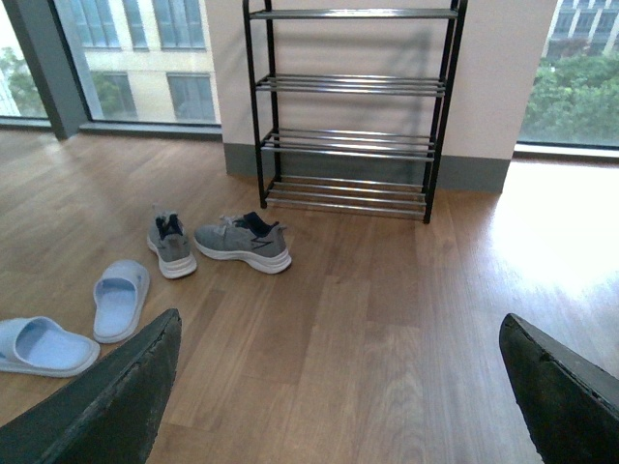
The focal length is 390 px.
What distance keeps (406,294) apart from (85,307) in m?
0.720

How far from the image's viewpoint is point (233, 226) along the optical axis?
96.8 centimetres

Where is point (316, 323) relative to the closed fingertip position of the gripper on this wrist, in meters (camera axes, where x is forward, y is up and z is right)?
(0.701, -0.158, 0.007)

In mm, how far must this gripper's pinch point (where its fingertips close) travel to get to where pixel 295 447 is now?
575

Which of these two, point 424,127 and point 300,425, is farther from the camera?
point 424,127

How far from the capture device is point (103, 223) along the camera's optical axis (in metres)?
1.153

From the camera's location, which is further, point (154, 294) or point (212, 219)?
point (212, 219)

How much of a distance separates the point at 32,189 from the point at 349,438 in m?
1.375

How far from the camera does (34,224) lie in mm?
1145

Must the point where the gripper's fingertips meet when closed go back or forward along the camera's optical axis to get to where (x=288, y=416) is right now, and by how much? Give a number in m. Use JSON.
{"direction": "forward", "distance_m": 0.531}

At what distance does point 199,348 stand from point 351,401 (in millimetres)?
309

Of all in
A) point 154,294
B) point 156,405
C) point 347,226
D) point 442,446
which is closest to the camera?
point 156,405

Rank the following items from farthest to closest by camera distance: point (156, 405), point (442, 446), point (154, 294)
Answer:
point (154, 294), point (442, 446), point (156, 405)

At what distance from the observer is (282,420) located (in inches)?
24.63

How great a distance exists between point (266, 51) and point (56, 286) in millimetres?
858

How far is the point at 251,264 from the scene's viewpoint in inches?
37.46

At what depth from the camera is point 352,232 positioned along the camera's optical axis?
1.097m

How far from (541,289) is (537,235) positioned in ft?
0.840

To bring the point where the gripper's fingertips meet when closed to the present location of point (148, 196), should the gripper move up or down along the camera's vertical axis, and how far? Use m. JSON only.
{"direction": "up", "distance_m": 0.159}

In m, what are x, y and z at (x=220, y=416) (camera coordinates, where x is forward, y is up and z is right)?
(0.633, -0.297, -0.148)

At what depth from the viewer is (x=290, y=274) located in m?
0.940

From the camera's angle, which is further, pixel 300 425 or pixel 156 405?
pixel 300 425

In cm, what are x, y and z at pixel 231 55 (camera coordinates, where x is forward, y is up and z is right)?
(119.2, 56.4, -24.3)

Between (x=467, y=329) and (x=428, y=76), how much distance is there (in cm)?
70.8

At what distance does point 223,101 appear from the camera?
1286 millimetres

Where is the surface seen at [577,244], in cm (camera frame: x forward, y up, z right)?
(102.9, -2.0, 72.3)

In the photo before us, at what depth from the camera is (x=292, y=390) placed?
67.2 cm
